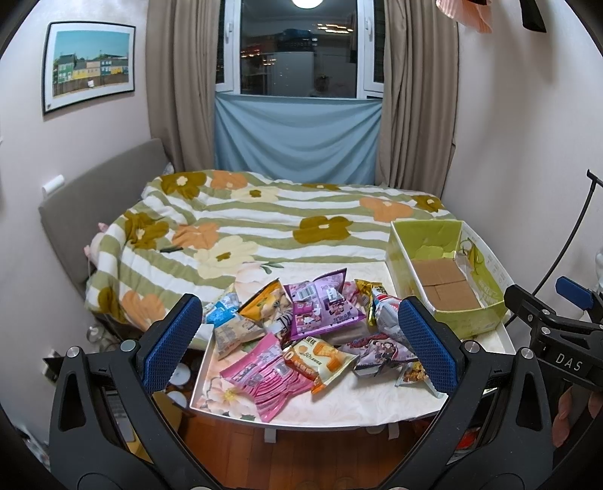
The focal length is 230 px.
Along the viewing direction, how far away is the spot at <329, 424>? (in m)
approx. 0.285 m
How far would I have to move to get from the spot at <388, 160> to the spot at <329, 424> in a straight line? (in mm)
approx. 1533 mm
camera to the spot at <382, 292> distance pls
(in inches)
approx. 18.0 in
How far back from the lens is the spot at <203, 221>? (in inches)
approx. 44.4 in
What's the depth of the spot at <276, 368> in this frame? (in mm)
approx. 328 mm
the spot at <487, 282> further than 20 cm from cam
yes
